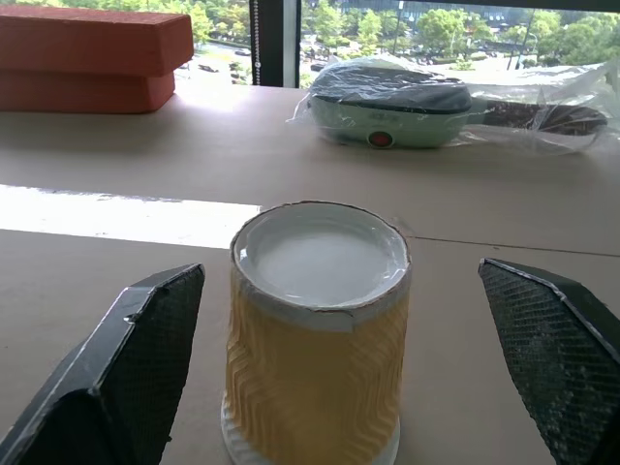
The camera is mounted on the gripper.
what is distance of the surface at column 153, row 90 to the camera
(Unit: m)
Approximately 0.439 meters.

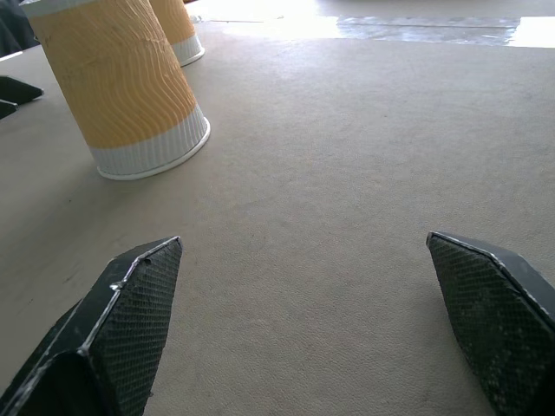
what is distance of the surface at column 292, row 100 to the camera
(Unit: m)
Approximately 0.230 meters.

